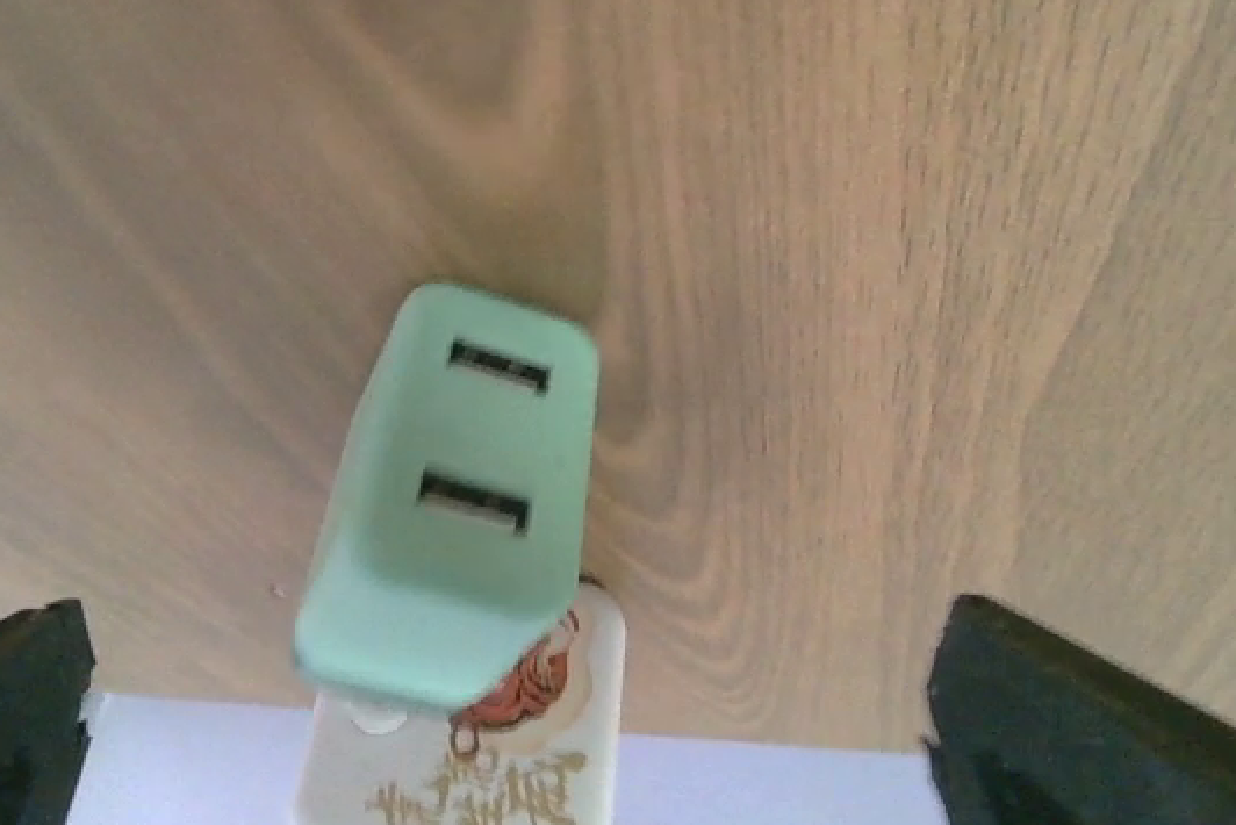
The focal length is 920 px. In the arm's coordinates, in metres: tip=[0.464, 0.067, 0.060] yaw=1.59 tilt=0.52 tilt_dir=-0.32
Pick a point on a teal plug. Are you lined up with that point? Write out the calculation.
Teal plug: pixel (449, 540)
Where the gripper would land: (508, 629)
Gap right in the image: about -0.007 m
Gap up in the image: about 0.008 m
Image right, in the arm's axes = (cos(yaw), sin(yaw)) = (cos(1.59), sin(1.59)) = (-0.019, 1.000)
Image up, in the arm's axes = (-sin(yaw), cos(yaw)) = (-1.000, -0.019)
Move = gap right * image right + gap up * image up = -0.007 * (-0.019, 1.000) + 0.008 * (-1.000, -0.019) = (-0.008, -0.007) m
Target = tip + move = (0.464, 0.067) + (-0.008, -0.007) = (0.456, 0.060) m
Length of the move = sqrt((-0.008)^2 + (-0.007)^2) = 0.011 m
Lined up (within 0.02 m)? 0.011 < 0.02, so yes
